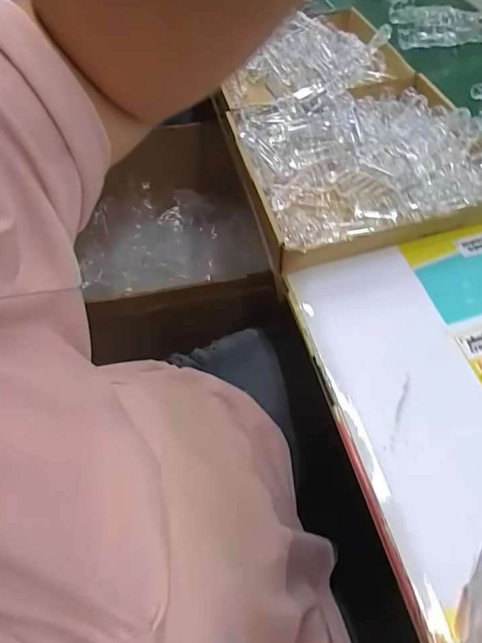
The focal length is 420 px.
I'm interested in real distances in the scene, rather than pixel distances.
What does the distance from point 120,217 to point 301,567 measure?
0.854 metres

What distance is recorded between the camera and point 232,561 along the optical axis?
1.194 ft

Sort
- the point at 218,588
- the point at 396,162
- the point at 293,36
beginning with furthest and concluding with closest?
the point at 293,36
the point at 396,162
the point at 218,588

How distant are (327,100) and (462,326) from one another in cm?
35.8

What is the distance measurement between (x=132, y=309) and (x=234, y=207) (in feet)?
1.566

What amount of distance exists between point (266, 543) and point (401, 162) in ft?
1.494

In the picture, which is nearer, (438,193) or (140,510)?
(140,510)

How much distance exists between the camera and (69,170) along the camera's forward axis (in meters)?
0.222

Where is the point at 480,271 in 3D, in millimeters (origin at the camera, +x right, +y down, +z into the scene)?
(284, -61, 472)

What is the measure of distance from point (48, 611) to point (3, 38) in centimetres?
25.7

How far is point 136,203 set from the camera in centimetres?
100.6

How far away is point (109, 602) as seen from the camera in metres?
0.222

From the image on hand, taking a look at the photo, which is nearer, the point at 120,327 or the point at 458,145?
the point at 458,145

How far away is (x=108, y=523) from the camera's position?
0.756 ft

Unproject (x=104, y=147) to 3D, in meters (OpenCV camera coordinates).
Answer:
(-0.078, -0.101, 0.235)

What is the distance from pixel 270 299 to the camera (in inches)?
24.35

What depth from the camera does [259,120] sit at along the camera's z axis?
553 millimetres

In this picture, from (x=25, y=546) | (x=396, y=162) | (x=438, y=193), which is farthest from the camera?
(x=396, y=162)

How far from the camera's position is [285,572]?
40.7cm

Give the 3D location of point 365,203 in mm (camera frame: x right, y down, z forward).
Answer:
(163, -156, 519)

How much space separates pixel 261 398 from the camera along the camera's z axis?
54.9 cm

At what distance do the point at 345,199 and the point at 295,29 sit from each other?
409 millimetres
